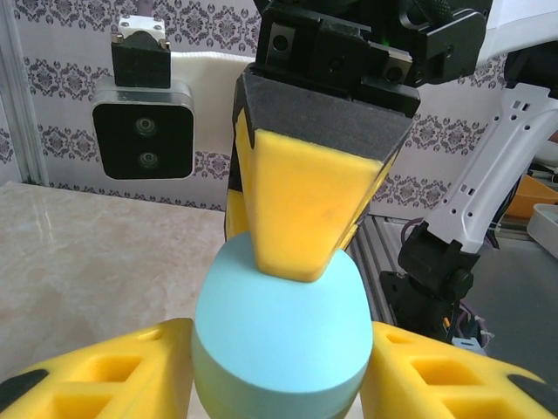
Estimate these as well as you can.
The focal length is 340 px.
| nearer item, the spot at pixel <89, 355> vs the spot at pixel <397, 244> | the spot at pixel <89, 355> |
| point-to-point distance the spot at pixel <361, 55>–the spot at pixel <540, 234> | 84.9 cm |
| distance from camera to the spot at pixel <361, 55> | 11.9 cm |
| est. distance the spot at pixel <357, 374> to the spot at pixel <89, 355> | 5.3 cm |
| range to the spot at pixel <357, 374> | 6.5 cm |
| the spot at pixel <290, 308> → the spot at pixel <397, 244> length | 66.5 cm |
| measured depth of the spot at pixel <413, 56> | 20.3 cm |
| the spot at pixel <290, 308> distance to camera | 7.4 cm |
